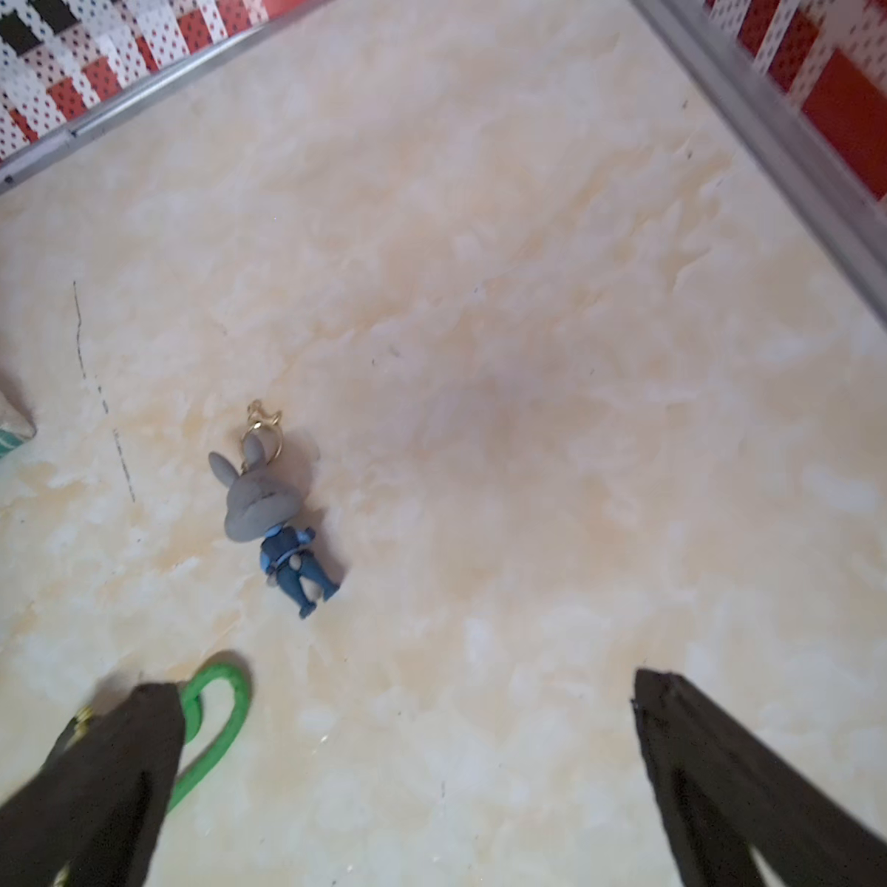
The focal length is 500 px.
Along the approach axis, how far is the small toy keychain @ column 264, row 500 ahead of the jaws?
11.7 cm.
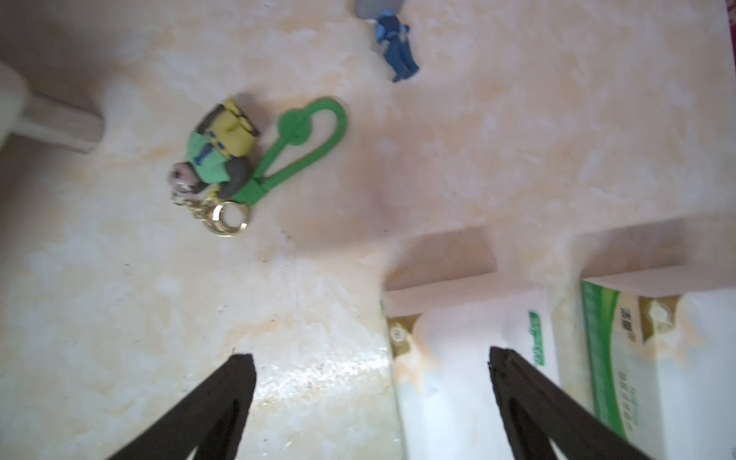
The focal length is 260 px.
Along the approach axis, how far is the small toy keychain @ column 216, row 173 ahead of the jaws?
9.6 cm.
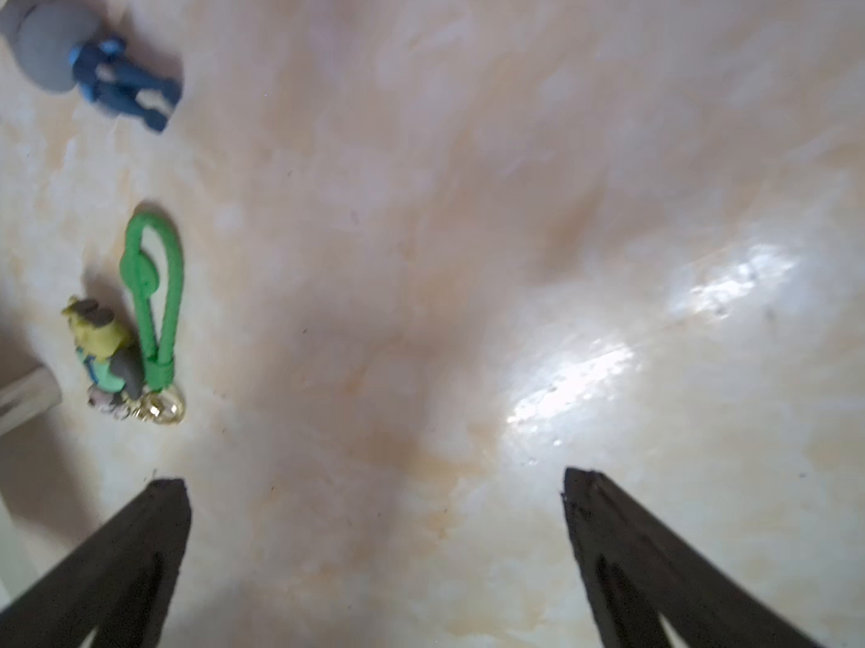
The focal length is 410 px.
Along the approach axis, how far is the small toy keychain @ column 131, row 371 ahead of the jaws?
10.4 cm.
